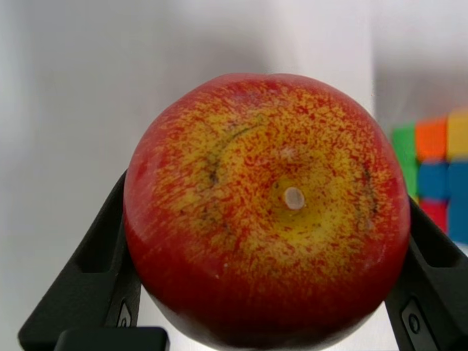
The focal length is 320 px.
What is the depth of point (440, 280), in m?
0.072
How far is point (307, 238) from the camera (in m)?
0.068
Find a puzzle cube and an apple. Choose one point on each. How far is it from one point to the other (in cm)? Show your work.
Puzzle cube: pixel (466, 122), depth ≈ 12.7 cm
Apple: pixel (268, 204), depth ≈ 7.0 cm
Offset across the image ≈ 9.0 cm
Depth offset = 12.7 - 7.0 = 5.7 cm
Straight-line distance = sqrt(offset across the image^2 + depth offset^2) = sqrt(9.0^2 + 5.7^2) = 10.7 cm
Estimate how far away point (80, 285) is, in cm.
7.0
